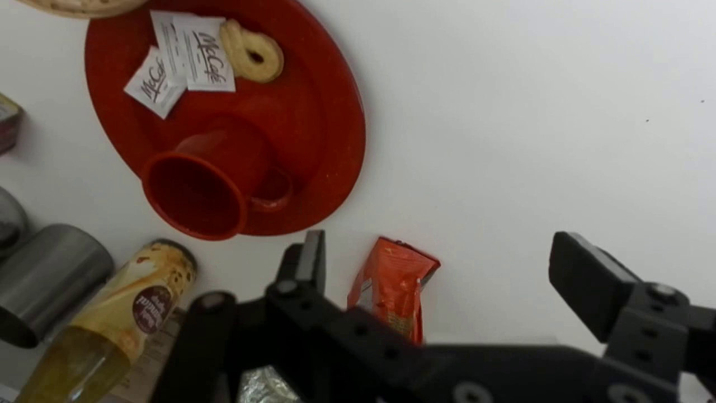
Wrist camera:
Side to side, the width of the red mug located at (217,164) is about 12 centimetres.
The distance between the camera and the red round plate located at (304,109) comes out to 38 centimetres.
